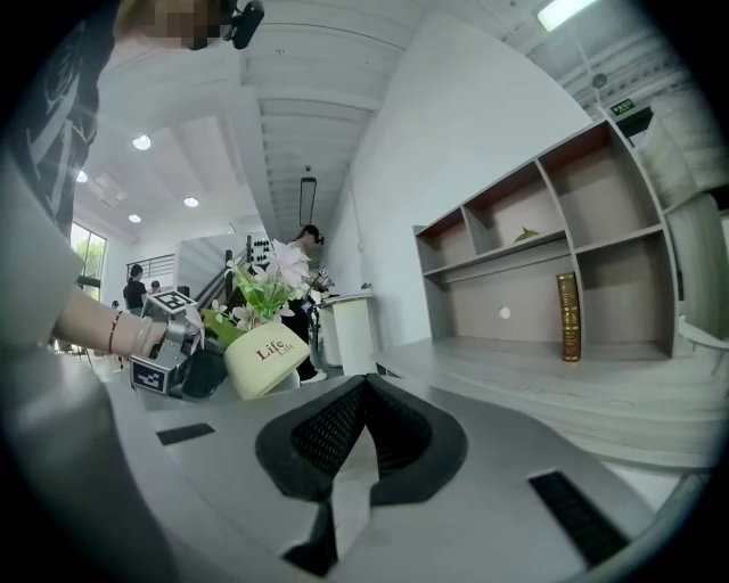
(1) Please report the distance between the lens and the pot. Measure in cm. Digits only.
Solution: 20.0
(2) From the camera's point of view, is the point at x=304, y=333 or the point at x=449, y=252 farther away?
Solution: point at x=304, y=333
